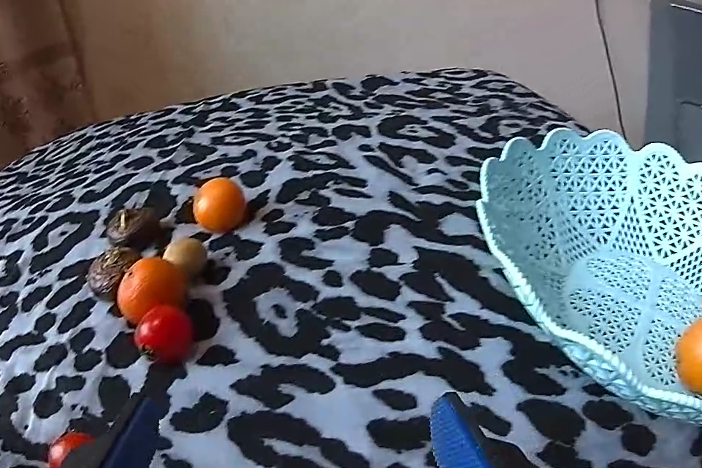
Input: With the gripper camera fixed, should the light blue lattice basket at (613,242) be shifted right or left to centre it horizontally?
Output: left
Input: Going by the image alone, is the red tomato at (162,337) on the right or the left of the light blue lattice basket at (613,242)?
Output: left
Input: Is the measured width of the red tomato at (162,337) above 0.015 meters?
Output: yes
